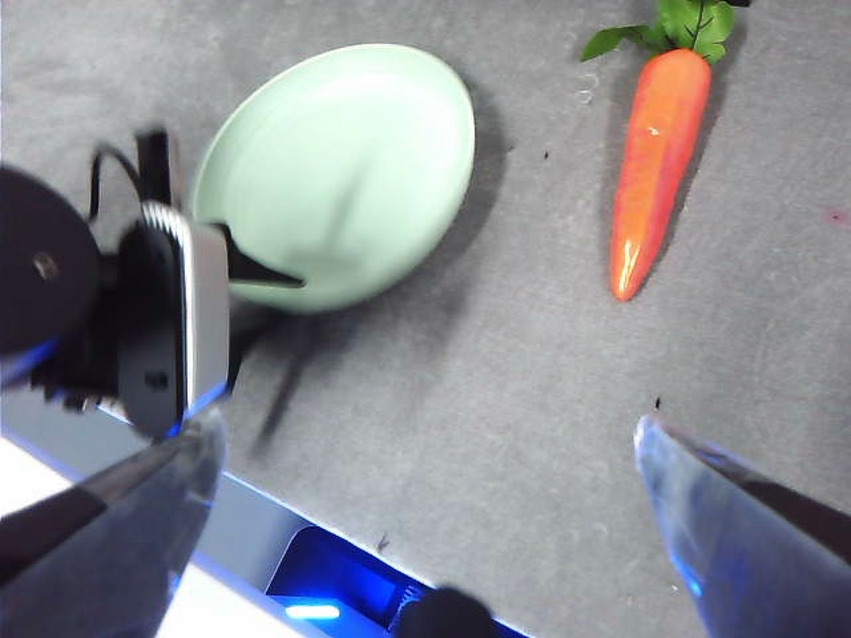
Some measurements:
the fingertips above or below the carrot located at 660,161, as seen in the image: below
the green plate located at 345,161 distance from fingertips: 31.8 centimeters
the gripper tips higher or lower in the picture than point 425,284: lower
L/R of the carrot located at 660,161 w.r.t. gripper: right
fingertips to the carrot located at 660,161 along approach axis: 20.8 centimeters
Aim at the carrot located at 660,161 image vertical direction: up
